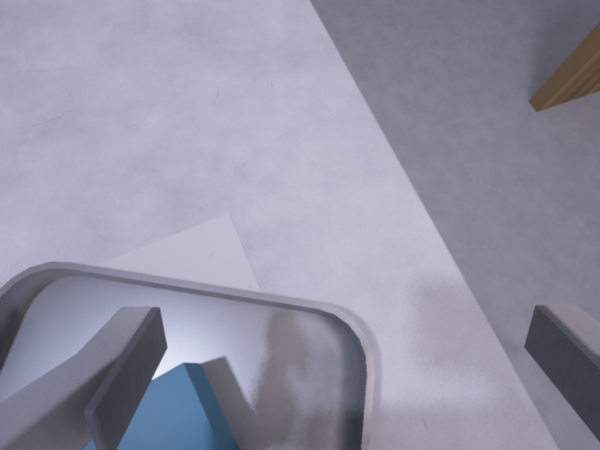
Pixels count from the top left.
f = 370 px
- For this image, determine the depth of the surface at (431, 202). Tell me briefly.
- About 118.8 cm from the camera.
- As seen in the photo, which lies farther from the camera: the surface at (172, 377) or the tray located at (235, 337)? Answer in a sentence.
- My answer is the tray located at (235, 337).
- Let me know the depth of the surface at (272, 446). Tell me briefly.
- 17.6 cm from the camera.
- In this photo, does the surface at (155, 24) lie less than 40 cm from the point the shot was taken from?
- yes
